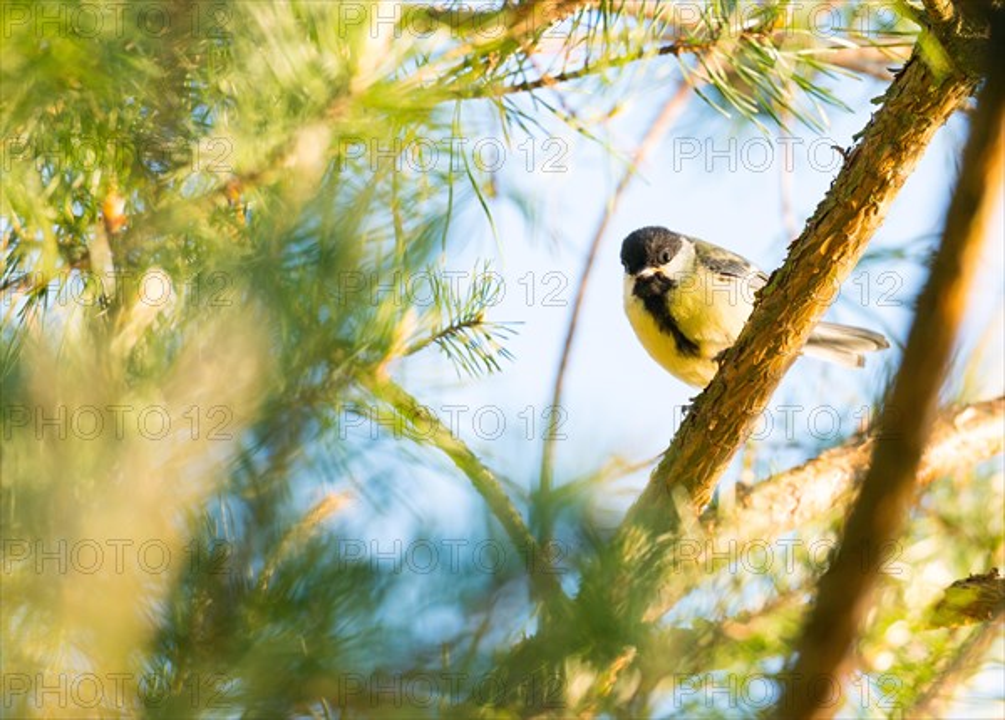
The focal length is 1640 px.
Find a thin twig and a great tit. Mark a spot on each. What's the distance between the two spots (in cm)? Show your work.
Thin twig: at (587, 268), depth ≈ 68.2 cm
Great tit: at (709, 305), depth ≈ 68.2 cm
Gap in the image plane ≈ 5.3 cm
Depth gap = 68.2 − 68.2 = 0.0 cm
Total distance = √(gap in the image plane² + depth gap²) = √(5.3² + 0.0²) = 5.3 cm
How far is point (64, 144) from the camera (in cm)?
43.6
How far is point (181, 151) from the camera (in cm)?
45.1
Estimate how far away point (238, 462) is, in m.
0.384
